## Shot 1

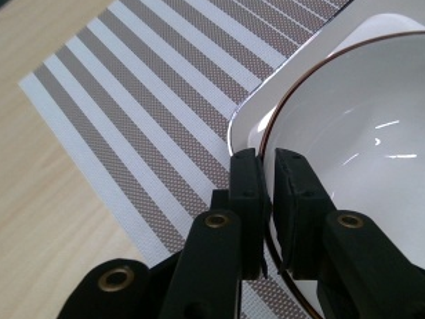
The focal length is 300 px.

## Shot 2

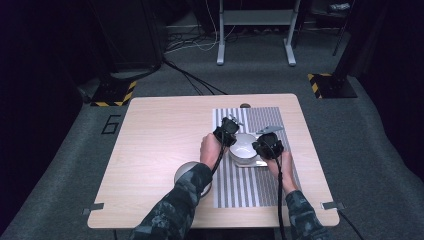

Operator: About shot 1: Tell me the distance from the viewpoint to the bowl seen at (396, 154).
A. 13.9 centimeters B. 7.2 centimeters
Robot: A
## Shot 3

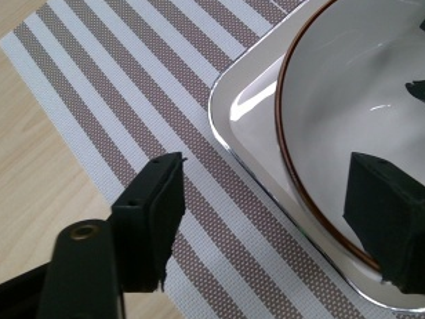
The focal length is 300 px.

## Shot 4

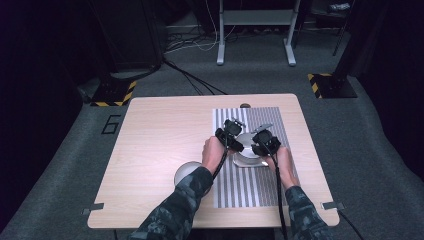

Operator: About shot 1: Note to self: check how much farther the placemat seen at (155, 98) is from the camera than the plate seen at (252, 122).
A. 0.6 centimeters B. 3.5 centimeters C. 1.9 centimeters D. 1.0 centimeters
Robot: B
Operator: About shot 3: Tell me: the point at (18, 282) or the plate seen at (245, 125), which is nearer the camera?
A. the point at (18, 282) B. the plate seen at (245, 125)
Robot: A
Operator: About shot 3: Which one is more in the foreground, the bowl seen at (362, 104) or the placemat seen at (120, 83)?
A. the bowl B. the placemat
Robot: A
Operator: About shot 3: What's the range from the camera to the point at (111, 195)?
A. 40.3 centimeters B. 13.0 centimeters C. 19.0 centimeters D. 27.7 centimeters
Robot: C
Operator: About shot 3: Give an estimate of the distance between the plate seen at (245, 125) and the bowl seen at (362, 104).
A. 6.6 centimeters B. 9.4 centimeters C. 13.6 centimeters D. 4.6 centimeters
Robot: A
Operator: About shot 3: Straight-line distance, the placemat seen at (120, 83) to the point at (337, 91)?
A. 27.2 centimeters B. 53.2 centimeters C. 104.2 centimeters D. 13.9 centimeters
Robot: D
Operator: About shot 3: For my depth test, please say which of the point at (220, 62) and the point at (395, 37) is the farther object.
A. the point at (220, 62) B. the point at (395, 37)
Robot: A
